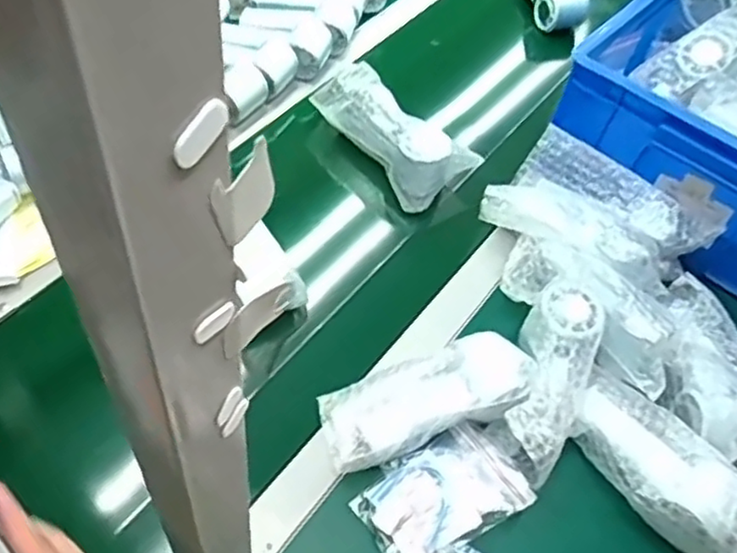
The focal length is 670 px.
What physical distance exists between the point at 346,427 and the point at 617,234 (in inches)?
13.54

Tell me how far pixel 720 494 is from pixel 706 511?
0.019 m

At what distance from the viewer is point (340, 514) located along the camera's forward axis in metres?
0.559

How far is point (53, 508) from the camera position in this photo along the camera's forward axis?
21.84 inches

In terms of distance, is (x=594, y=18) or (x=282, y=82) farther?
(x=594, y=18)

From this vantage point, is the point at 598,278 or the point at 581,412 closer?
the point at 581,412

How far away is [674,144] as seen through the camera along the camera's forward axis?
2.260 feet

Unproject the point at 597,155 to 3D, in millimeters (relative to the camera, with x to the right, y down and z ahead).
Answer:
(244, -130, 740)

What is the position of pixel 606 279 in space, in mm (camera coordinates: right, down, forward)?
(225, 3, 661)

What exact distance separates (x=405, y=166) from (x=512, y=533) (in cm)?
39.4

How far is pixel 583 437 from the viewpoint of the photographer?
60.6 cm

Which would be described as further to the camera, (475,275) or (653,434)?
(475,275)

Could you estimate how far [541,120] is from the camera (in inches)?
29.92

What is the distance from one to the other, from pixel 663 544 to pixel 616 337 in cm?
17.9

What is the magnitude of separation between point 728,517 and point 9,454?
56.5 centimetres

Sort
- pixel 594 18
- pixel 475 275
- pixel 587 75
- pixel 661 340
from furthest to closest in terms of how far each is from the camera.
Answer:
pixel 594 18 → pixel 475 275 → pixel 587 75 → pixel 661 340

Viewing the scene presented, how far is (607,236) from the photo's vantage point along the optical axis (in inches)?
27.30

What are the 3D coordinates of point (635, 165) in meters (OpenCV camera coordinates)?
(0.279, -0.117, 0.729)

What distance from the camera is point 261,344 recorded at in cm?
69.3

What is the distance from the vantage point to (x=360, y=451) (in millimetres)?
556

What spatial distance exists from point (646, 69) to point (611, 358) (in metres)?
0.366

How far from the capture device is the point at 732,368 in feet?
2.036

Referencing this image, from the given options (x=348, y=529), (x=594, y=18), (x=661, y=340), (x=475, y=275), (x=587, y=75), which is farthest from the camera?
(x=594, y=18)
